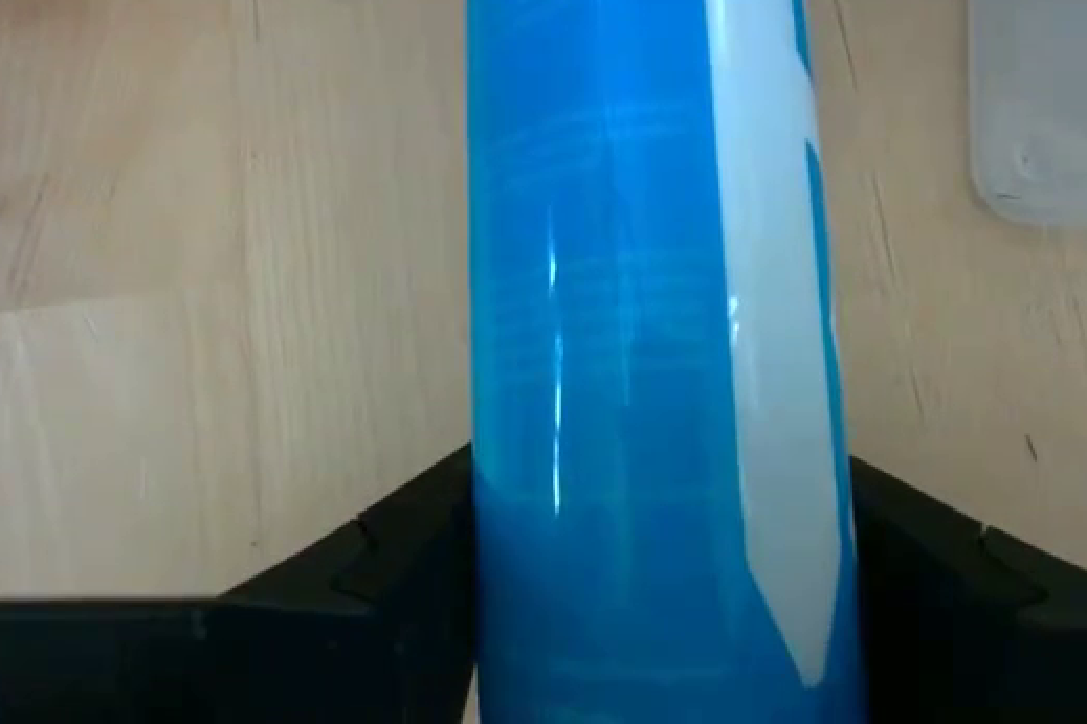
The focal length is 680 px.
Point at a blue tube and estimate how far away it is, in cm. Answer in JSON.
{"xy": [664, 534], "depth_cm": 6.9}
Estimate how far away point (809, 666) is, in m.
0.068
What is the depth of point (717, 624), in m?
0.067
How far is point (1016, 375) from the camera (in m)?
0.108
